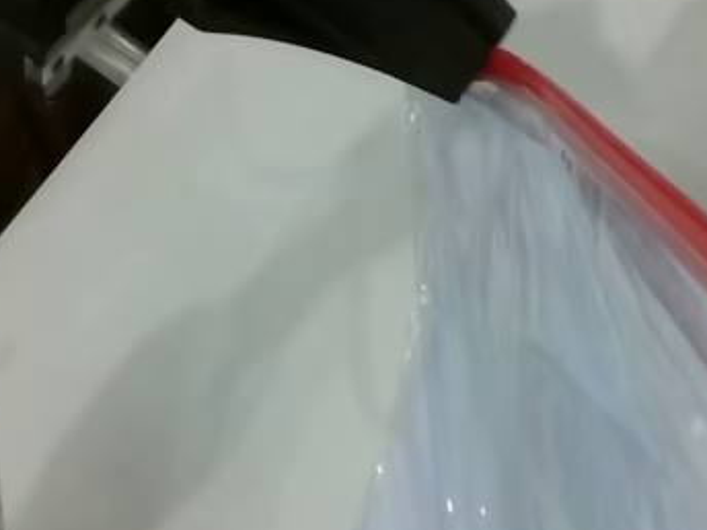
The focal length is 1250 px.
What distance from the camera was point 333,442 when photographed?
1.500 ft

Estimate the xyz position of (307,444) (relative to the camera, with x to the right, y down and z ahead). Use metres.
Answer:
(-0.017, 0.068, 0.468)

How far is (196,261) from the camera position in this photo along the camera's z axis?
59.9cm

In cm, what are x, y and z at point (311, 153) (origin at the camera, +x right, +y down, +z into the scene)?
(-1.9, -5.0, 56.7)

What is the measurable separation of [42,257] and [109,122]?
0.091 m

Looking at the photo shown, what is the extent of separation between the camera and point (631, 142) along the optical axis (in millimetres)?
416

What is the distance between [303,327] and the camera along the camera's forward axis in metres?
0.507

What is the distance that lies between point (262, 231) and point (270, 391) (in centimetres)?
9.3

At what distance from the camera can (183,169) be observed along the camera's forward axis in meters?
0.655

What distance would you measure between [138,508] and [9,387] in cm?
18.5

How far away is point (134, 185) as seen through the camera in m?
0.691

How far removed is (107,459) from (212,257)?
105 millimetres

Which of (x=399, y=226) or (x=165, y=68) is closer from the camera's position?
(x=399, y=226)

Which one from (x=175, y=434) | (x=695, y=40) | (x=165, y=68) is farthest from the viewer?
(x=165, y=68)

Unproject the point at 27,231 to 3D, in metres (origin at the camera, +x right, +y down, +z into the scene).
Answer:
(-0.199, -0.020, 0.776)

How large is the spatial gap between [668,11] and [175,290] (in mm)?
274

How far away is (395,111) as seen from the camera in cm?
53.0

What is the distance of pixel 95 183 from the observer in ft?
2.399

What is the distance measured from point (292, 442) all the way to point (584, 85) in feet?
0.560

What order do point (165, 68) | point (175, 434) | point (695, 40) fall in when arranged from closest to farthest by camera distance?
point (695, 40)
point (175, 434)
point (165, 68)

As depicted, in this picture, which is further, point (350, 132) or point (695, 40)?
point (350, 132)

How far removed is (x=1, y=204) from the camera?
1774mm
